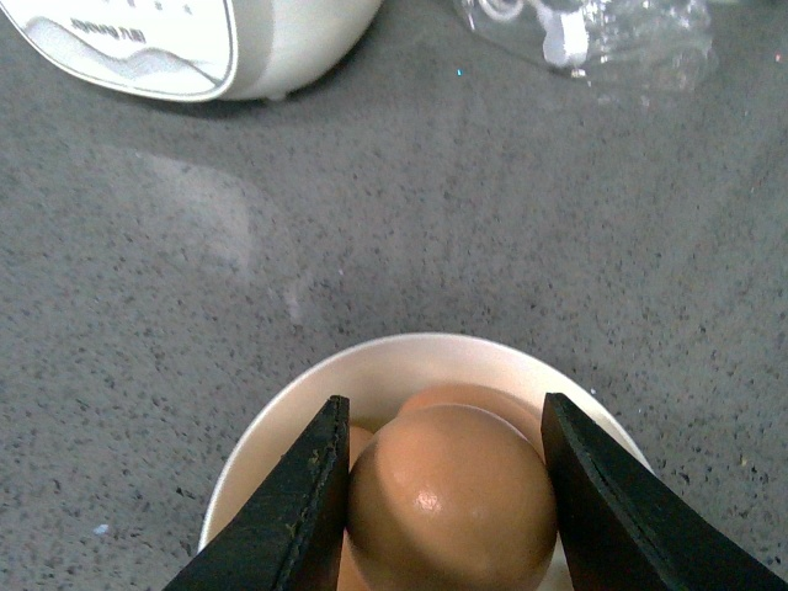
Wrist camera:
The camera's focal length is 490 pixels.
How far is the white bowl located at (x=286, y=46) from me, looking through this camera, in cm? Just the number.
26.1
